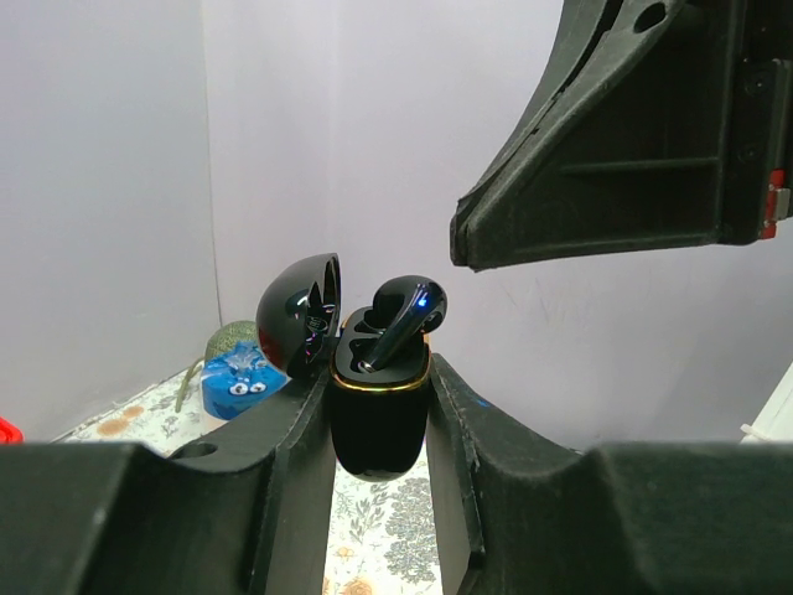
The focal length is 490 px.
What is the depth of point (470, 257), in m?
0.126
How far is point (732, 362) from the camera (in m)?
0.625
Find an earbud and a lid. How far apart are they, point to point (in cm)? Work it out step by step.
Earbud: at (409, 306), depth ≈ 11.9 cm
Lid: at (301, 303), depth ≈ 10.0 cm
Gap across the image ≈ 2.3 cm
Depth gap = 11.9 - 10.0 = 1.9 cm
Total distance = √(gap across the image² + depth gap²) = √(2.3² + 1.9²) = 3.0 cm
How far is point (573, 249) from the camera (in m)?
0.135
